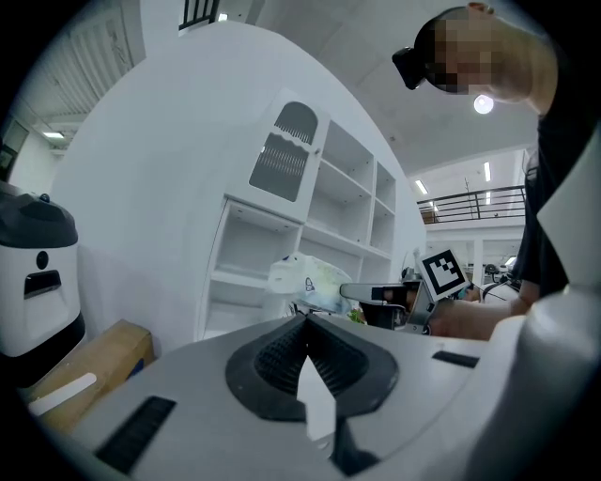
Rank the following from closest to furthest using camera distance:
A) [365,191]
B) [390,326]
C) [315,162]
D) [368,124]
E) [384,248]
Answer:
[390,326]
[315,162]
[365,191]
[384,248]
[368,124]

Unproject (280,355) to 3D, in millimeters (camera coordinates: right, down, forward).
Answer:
(-13, 67, 70)

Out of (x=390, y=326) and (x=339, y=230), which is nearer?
(x=390, y=326)

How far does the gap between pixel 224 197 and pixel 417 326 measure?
54.4cm

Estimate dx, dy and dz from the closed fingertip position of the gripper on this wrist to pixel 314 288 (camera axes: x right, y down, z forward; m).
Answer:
(0.010, 0.018, 0.097)

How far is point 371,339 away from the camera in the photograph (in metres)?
0.064

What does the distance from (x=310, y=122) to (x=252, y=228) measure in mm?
588

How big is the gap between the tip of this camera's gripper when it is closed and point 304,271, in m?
0.101

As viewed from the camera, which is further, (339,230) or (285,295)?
(339,230)

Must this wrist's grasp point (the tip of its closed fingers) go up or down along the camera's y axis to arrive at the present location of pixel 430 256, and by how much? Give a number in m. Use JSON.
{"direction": "up", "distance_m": 0.033}

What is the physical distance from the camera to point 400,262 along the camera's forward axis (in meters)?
1.351

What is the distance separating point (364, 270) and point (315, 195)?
0.656 metres

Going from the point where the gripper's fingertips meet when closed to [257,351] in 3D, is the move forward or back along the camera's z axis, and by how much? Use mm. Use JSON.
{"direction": "back", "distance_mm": 55}

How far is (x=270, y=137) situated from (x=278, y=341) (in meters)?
0.616

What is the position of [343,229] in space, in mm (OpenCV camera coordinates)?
(265, -78, 890)

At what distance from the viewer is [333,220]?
91.0cm

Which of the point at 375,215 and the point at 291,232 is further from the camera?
the point at 375,215

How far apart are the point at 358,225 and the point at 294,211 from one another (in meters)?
0.460

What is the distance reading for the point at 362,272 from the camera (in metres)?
1.021

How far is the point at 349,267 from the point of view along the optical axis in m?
0.994

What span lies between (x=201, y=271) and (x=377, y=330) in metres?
0.685

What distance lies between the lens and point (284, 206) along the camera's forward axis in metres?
0.487

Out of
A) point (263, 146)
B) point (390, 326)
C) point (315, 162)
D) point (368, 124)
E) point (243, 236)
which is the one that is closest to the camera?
point (390, 326)

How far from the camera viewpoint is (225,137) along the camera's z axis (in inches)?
23.62

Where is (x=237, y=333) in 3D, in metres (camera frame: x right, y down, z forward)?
(-0.039, 0.055, 0.071)

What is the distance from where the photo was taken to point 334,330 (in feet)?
0.262

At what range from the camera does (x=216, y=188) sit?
1.930 ft
